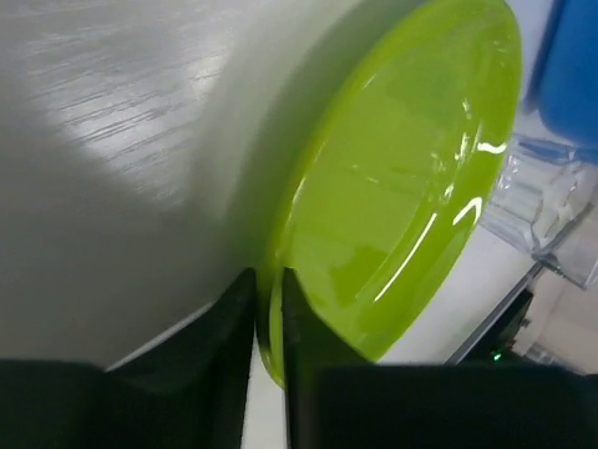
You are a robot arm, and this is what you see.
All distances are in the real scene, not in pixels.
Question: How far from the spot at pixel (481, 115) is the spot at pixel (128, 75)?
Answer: 16.4 cm

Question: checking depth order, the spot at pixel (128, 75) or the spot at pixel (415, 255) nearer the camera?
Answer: the spot at pixel (128, 75)

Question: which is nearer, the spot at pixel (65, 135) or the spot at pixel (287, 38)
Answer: the spot at pixel (65, 135)

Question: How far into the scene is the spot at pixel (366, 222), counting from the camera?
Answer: 18.7 cm

